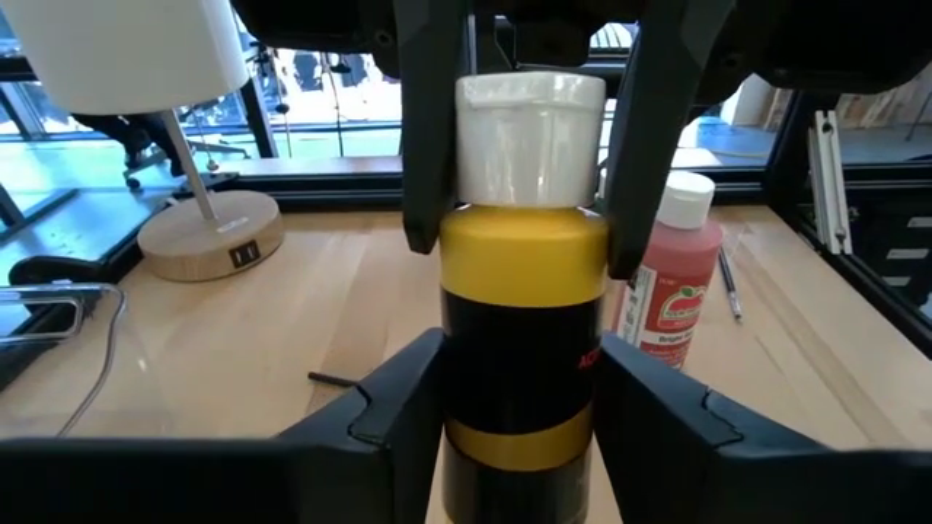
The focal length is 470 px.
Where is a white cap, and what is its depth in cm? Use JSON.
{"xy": [690, 188], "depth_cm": 25.0}
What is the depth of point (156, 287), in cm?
46.2
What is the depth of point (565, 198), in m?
0.08
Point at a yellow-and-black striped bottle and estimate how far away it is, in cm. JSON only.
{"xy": [522, 242], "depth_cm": 7.8}
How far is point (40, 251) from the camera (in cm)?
209.5
